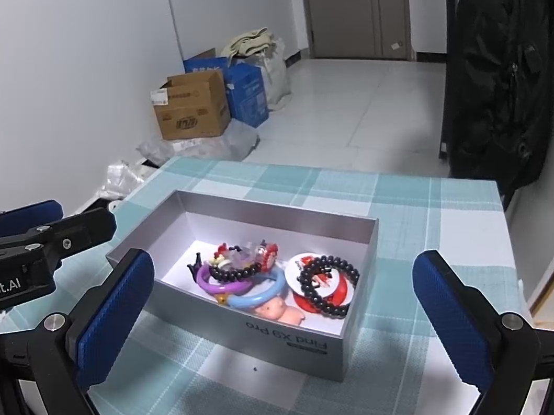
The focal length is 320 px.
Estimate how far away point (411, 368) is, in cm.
16.6
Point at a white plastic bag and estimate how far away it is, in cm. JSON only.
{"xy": [239, 137], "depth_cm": 128.5}
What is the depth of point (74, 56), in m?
0.894
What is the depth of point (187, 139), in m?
1.235
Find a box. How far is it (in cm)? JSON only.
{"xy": [190, 106], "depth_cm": 117.7}
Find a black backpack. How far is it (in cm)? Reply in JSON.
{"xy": [498, 102], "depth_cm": 38.8}
